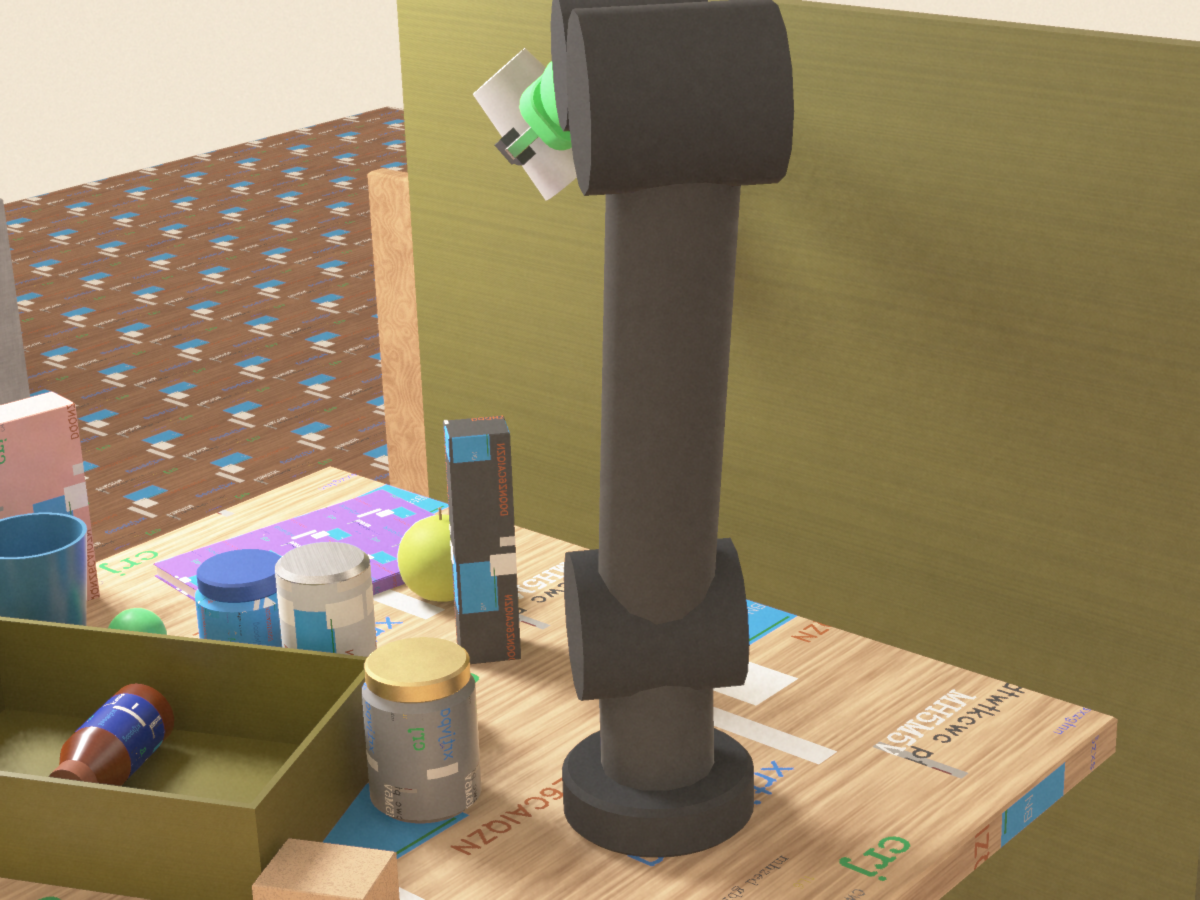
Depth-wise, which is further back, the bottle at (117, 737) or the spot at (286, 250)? spot at (286, 250)
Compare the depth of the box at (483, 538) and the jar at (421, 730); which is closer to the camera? jar
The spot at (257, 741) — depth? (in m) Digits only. 1.5
